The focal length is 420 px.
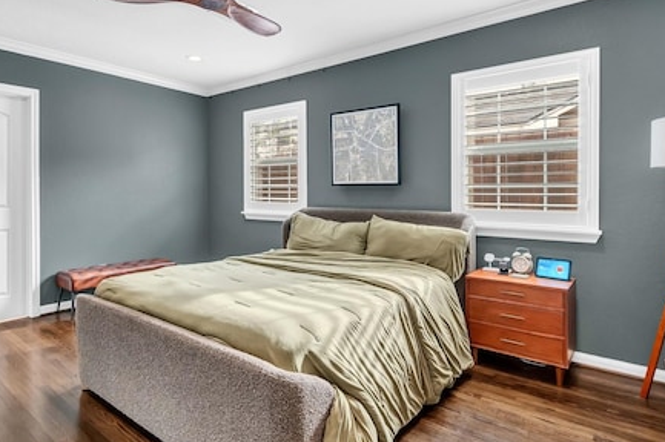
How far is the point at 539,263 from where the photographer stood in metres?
3.17

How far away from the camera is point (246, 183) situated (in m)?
5.16

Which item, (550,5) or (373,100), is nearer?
(550,5)

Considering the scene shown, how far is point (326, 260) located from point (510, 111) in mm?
1843

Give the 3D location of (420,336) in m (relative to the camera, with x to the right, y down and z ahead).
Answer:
(0.48, 0.65, 2.48)

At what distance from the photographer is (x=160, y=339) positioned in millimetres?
1923

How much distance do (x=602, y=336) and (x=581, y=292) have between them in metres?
0.31

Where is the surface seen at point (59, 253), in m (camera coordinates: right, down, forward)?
(-2.78, 0.33, 3.96)

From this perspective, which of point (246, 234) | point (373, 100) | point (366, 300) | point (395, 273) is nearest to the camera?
point (366, 300)

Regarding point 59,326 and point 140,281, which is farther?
point 59,326

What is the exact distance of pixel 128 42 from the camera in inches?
141

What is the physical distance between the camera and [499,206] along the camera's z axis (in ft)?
11.4

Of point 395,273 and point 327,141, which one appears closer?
point 395,273

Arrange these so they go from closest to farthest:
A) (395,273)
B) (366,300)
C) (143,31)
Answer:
(366,300) < (395,273) < (143,31)

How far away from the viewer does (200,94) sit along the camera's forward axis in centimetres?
535

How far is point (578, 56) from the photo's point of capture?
307 centimetres

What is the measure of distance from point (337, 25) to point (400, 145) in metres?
1.19

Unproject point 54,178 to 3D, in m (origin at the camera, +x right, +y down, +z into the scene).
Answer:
(-2.81, -0.43, 3.89)

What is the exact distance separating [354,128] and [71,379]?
3154 millimetres

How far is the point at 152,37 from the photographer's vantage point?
3501 mm

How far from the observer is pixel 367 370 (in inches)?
76.8

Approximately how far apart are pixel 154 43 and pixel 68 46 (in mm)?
869

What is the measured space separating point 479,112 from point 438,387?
2.17 meters
